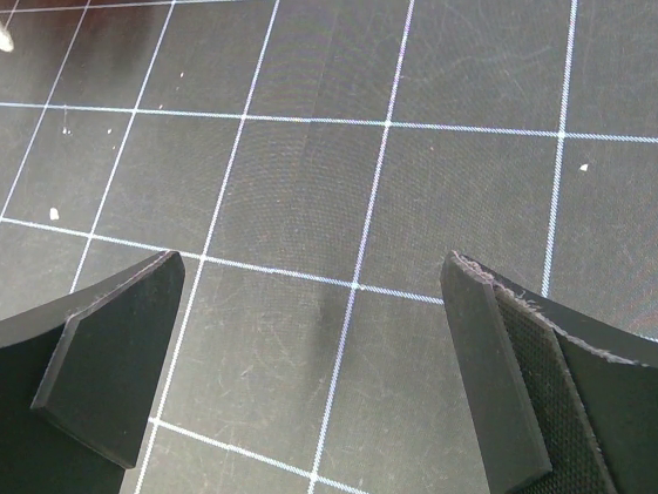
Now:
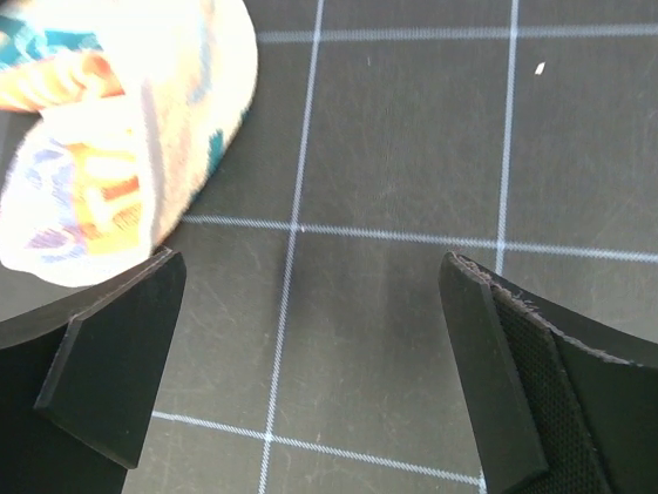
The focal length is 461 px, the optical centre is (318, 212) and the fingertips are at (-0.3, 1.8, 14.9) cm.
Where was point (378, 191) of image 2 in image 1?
[432, 261]
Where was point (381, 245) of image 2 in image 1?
[432, 310]
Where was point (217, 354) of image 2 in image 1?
[275, 394]
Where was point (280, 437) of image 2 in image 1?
[325, 478]
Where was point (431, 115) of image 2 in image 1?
[483, 199]
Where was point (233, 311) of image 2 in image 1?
[294, 356]
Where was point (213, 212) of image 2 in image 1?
[284, 265]
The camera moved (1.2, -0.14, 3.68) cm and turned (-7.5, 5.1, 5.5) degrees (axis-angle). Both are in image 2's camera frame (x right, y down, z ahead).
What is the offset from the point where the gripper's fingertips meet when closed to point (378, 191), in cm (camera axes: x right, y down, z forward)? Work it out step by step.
Match in image 1: (432, 261)
Lens distortion: small
Corrected for the turn = (432, 261) rotated by (7.5, -5.1, -5.5) degrees = (390, 191)
Parallax in x = 390 − 378 = 12 px
Pixels from centre = 390 − 318 = 72 px
Depth = (focal length × move right − pixels from centre × move ahead) / parallax = (461 × 1.2 − 72 × 3.68) / 12 = (553.2 − 264.96) / 12 = 288.24 / 12 = 24.0 cm
Right of the camera = (x − centre x) × depth / focal length = (378 − 318) × 24.0 / 461 = 3.1 cm
Down from the camera = (y − centre y) × depth / focal length = (191 − 212) × 24.0 / 461 = -1.1 cm
Offset = (right, down, depth) − fingertips = (3.1, -1.1, 24.0) − (-0.3, 1.8, 14.9) = (3.4, -2.9, 9.1) cm
Between the fingers? no
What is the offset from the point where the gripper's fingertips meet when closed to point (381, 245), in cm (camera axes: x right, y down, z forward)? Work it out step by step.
Match in image 1: (432, 310)
Lens distortion: small
Corrected for the turn = (432, 310) rotated by (7.5, -5.1, -5.5) degrees = (393, 238)
Parallax in x = 393 − 381 = 12 px
Pixels from centre = 393 − 318 = 75 px
Depth = (focal length × move right − pixels from centre × move ahead) / parallax = (461 × 1.2 − 75 × 3.68) / 12 = (553.2 − 276) / 12 = 277.2 / 12 = 23.1 cm
Right of the camera = (x − centre x) × depth / focal length = (381 − 318) × 23.1 / 461 = 3.2 cm
Down from the camera = (y − centre y) × depth / focal length = (245 − 212) × 23.1 / 461 = 1.7 cm
Offset = (right, down, depth) − fingertips = (3.2, 1.7, 23.1) − (-0.3, 1.8, 14.9) = (3.5, -0.1, 8.2) cm
Between the fingers? no
